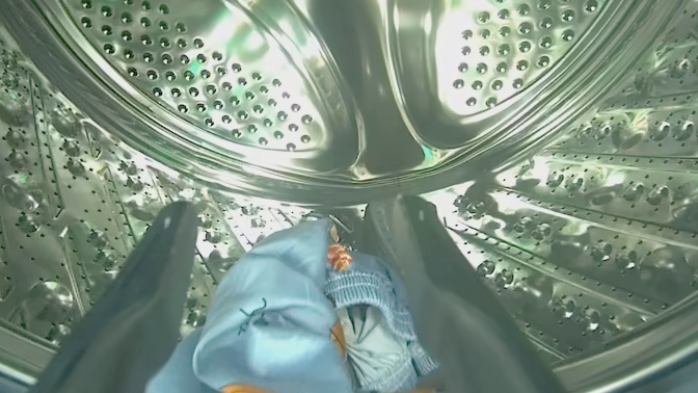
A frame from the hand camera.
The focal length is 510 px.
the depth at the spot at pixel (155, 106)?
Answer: 42.3 centimeters
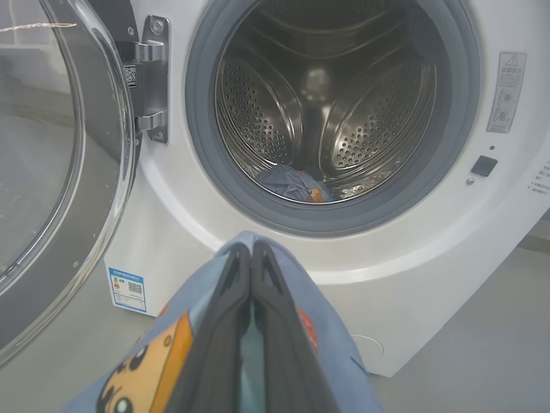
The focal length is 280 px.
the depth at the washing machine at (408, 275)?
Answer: 42.3 centimeters
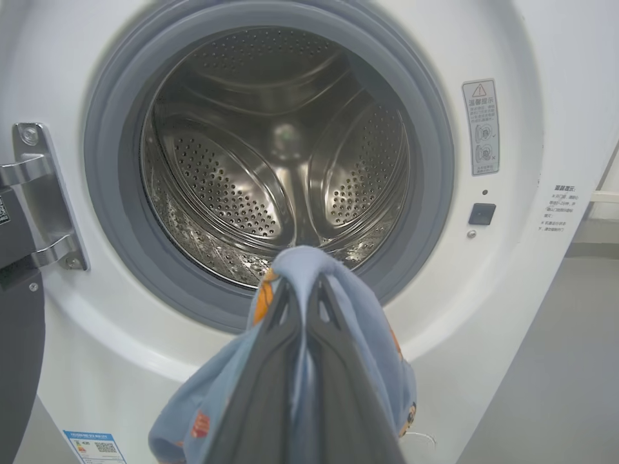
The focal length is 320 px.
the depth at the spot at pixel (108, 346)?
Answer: 33.9 centimeters
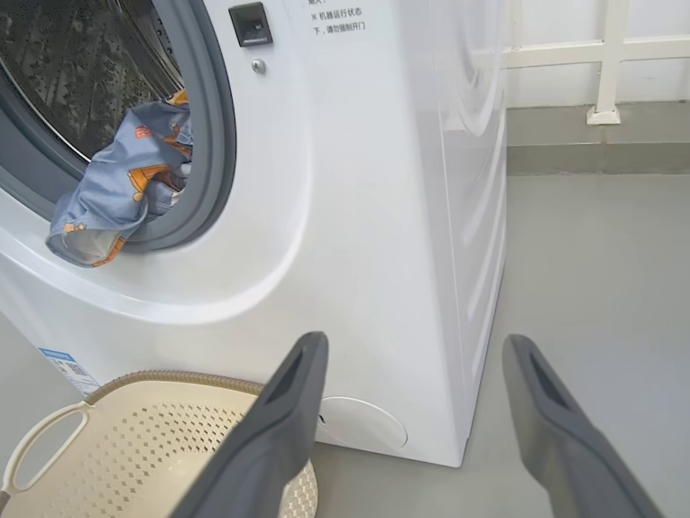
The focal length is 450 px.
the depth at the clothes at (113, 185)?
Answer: 40.9 centimeters
